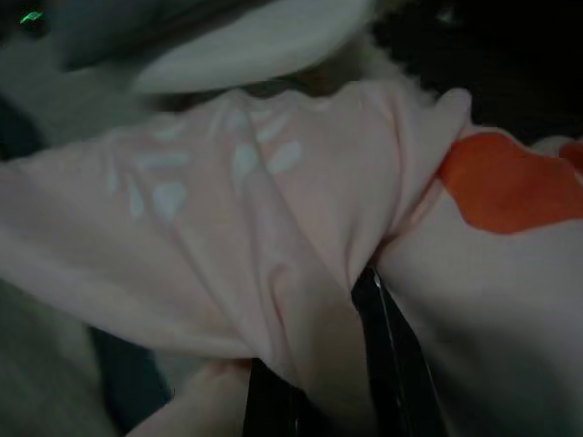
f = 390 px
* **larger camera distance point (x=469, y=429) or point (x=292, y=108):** Point (x=292, y=108)
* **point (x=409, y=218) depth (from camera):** 9 cm
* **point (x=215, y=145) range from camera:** 11 cm
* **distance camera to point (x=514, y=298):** 7 cm
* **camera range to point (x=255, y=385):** 7 cm
